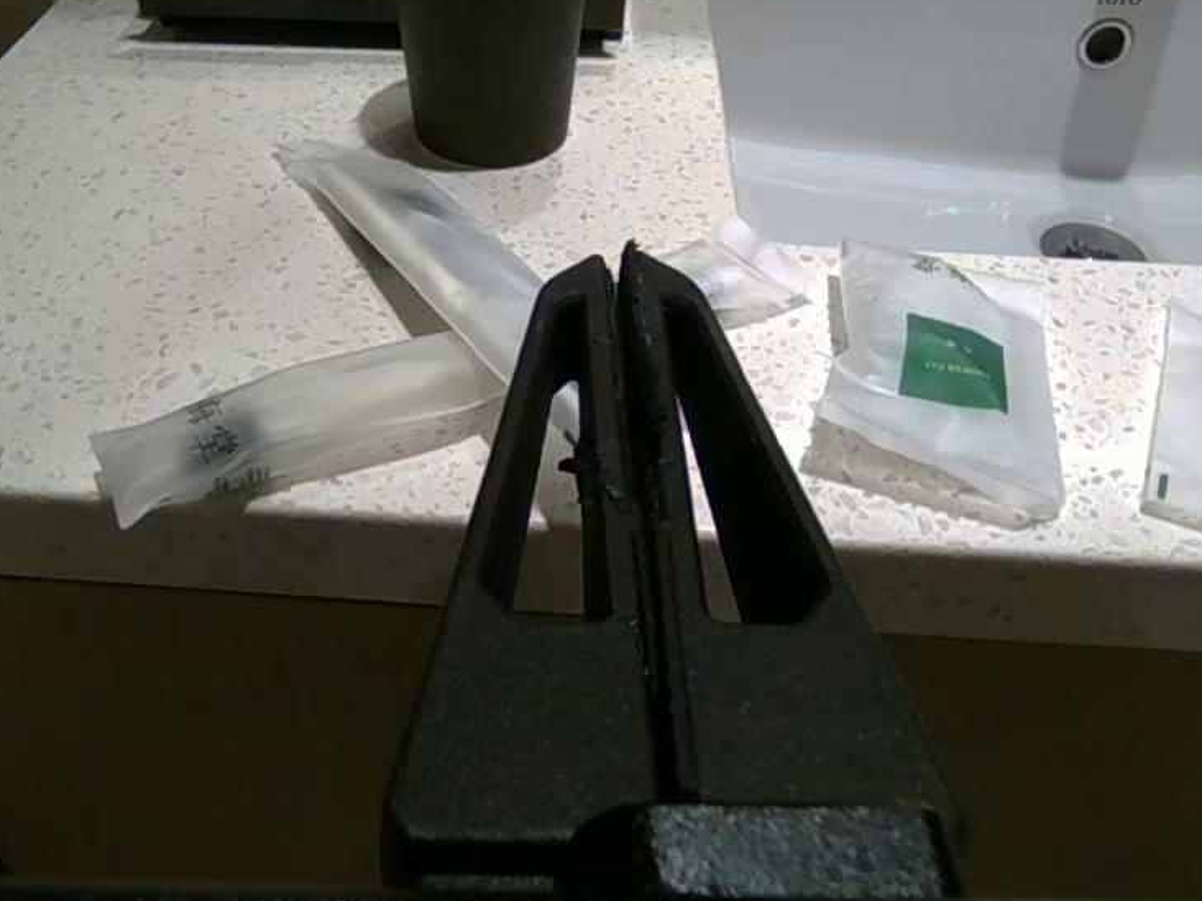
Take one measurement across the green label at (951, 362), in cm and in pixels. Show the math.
Physical size: about 2.7 cm
Opposite edges: (905, 356), (1004, 369)
Apparent size = sqrt((1004 - 905)^2 + (369 - 356)^2) = 100 px
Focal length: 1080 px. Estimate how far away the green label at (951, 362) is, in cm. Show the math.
Distance from the camera = focal length * physical size / apparent size = 1080 * 2.7 / 100 = 29.2 cm
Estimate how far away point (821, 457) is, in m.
0.28
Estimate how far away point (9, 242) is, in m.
0.36
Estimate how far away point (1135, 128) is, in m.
0.63
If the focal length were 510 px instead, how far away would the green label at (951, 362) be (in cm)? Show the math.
Distance from the camera = focal length * physical size / apparent size = 510 * 2.7 / 100 = 13.8 cm
